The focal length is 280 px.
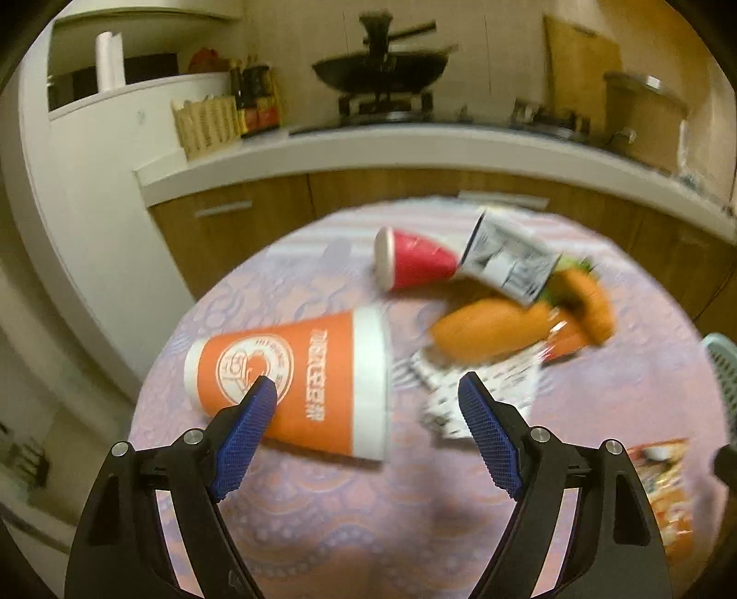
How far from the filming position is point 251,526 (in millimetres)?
114

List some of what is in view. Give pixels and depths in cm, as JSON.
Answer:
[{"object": "pink tablecloth", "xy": [349, 515], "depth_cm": 12.1}, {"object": "torn black-and-white carton", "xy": [509, 265], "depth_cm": 15.8}, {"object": "red cup", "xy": [412, 265], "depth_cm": 21.5}, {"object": "dotted paper", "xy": [510, 385], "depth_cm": 15.4}, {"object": "orange paper cup", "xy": [300, 382], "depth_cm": 13.3}]

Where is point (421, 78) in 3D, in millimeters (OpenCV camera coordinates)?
(113, -485, 453)

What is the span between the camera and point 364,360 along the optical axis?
13.7 centimetres

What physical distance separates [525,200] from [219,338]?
0.423 m

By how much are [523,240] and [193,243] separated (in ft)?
2.021

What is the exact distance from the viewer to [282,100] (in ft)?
2.505

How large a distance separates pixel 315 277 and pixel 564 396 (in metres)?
0.240

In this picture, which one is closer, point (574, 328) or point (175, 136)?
point (574, 328)

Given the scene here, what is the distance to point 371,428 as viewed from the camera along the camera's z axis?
0.126 metres

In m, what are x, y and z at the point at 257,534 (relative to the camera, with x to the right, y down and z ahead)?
(-0.063, 0.129, 0.111)

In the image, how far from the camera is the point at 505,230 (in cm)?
15.4

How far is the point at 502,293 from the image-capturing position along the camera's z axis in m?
0.165

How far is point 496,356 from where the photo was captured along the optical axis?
0.175 metres

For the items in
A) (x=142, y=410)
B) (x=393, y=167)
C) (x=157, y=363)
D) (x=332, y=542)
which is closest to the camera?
(x=332, y=542)

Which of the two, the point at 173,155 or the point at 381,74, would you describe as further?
the point at 173,155

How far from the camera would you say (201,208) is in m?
0.461

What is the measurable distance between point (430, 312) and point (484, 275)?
70 millimetres
